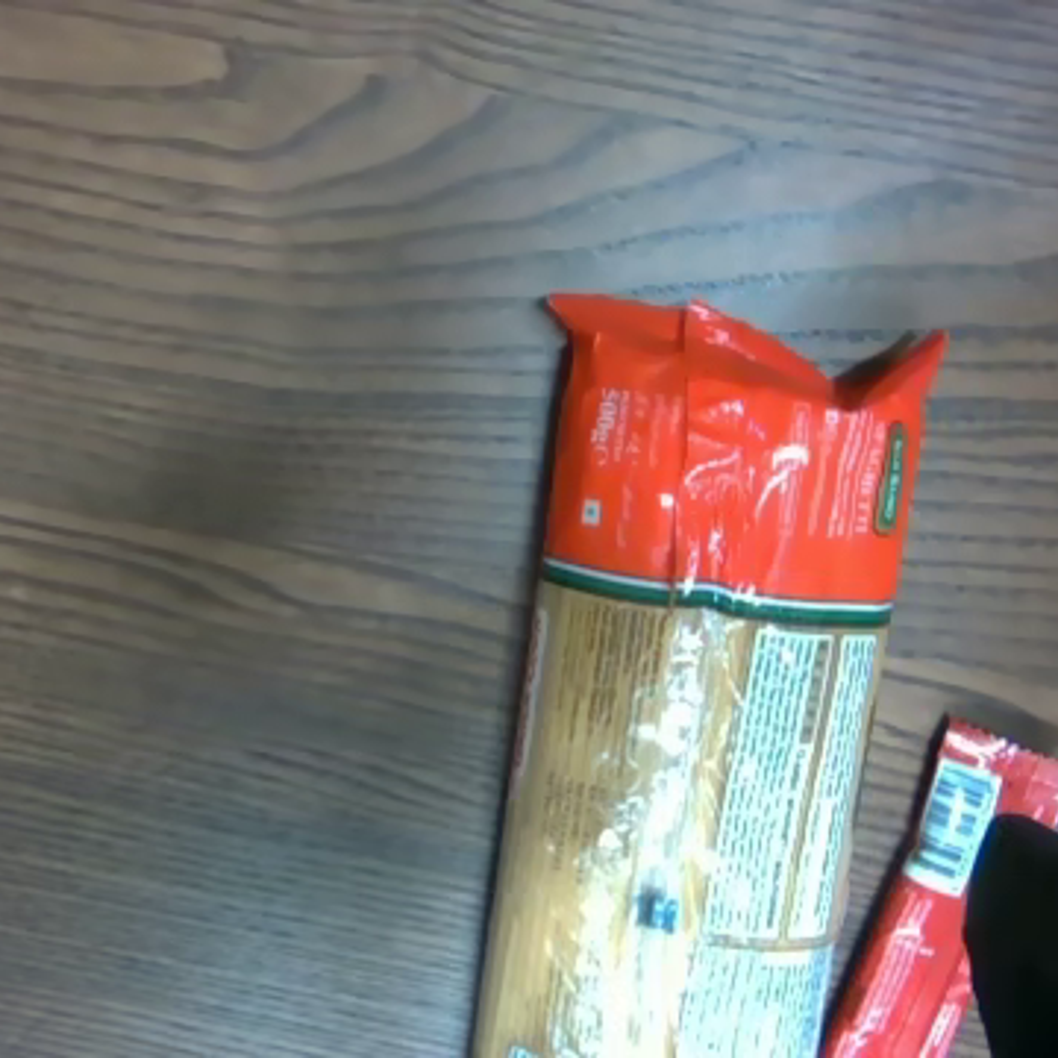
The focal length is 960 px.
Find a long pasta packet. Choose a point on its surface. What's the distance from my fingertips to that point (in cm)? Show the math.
Where the fingertips would meet: at (445, 869), depth ≈ 9.5 cm
Long pasta packet: at (715, 739), depth ≈ 21.4 cm
Forward = object depth - fingertip depth = 21.4 - 9.5 = 11.9 cm
Right of the fingertips ≈ 5.9 cm
Down from the fingertips ≈ 1.3 cm
Distance = sqrt(forward^2 + right^2 + down^2) = sqrt(11.9^2 + 5.9^2 + 1.3^2) = 13.3 cm
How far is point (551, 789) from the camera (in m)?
0.228
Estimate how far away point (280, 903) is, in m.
0.260
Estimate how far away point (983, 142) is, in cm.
23.2
